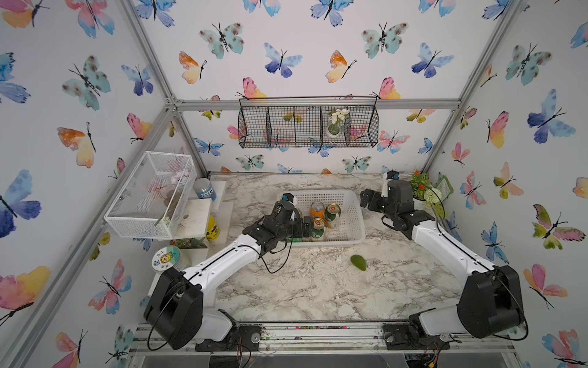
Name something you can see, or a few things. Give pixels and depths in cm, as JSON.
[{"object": "green picture frame", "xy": [444, 185], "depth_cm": 110.4}, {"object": "green leaf", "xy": [359, 262], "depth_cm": 91.1}]
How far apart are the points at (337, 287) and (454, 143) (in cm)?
80.7
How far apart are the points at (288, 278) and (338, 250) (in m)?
0.233
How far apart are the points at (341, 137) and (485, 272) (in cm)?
71.7
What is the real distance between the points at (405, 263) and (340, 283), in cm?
27.7
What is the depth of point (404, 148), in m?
1.139
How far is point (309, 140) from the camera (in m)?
1.112
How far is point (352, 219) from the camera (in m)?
0.994
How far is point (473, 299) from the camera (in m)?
0.433
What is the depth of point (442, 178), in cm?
111.8
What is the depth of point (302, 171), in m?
1.260
